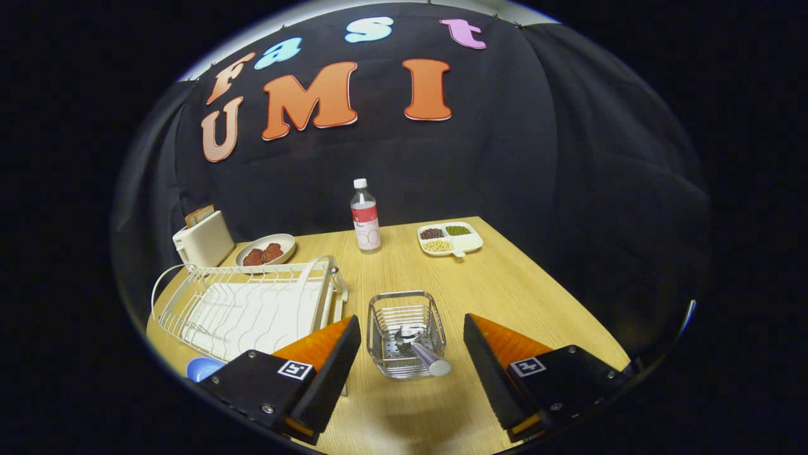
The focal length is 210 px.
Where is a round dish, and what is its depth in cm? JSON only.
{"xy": [266, 250], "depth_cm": 47.7}
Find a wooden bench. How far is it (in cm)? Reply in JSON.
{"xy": [505, 296], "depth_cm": 30.8}
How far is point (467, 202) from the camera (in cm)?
69.7
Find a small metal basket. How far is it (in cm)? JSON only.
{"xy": [406, 333], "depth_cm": 24.3}
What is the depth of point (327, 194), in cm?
63.9
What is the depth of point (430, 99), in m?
0.517
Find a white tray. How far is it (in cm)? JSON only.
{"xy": [451, 239], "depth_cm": 48.0}
